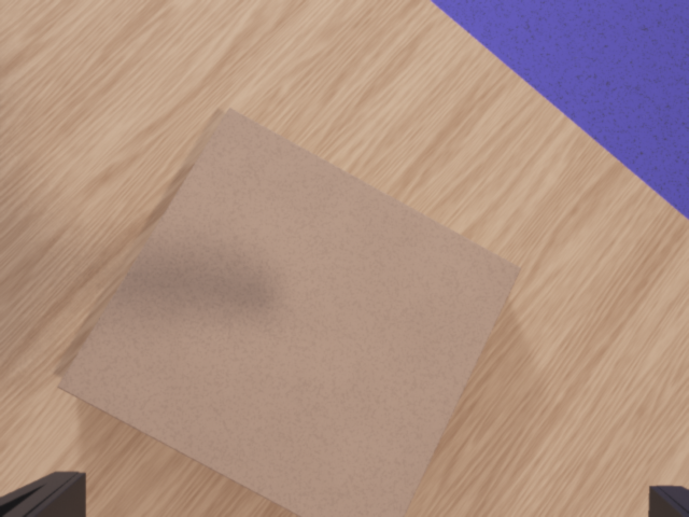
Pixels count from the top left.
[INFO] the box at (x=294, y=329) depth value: 37.5 centimeters
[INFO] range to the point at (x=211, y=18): 44.2 centimeters
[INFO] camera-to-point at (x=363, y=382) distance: 37.5 centimeters
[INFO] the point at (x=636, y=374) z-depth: 43.6 centimeters
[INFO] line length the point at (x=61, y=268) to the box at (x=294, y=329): 15.3 centimeters
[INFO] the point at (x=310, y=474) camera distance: 36.3 centimeters
